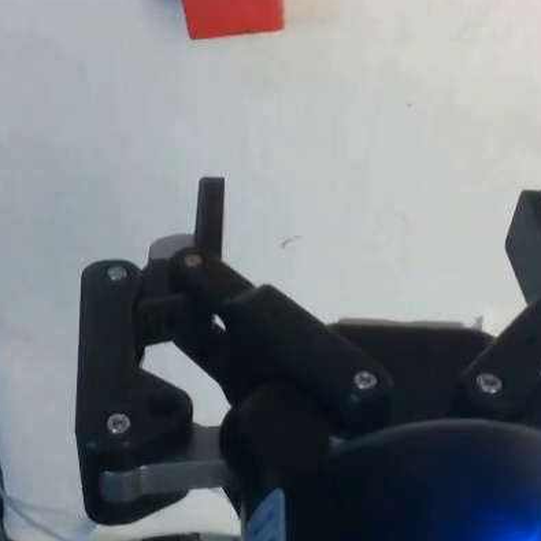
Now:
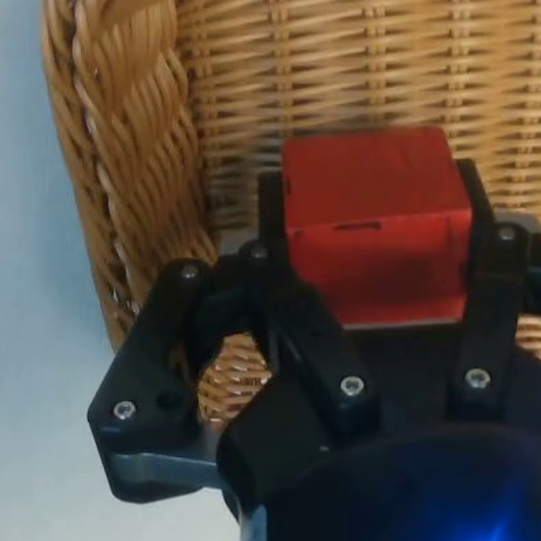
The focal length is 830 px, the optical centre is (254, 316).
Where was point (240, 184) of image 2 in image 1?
out of view
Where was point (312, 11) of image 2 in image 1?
out of view
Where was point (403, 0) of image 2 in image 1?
out of view
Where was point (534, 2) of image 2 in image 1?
out of view
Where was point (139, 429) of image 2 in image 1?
moved
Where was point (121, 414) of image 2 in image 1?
moved
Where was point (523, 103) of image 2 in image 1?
out of view
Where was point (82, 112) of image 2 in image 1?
out of view
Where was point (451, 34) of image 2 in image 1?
out of view
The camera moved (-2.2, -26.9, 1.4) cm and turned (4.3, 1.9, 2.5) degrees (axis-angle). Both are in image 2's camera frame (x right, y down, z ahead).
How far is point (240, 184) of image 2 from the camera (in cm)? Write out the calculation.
In image 1: out of view, so can't triangulate
Depth by eye ~ 29.0 cm
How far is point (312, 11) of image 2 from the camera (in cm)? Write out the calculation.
In image 1: out of view, so can't triangulate
Depth by eye ~ 25.5 cm
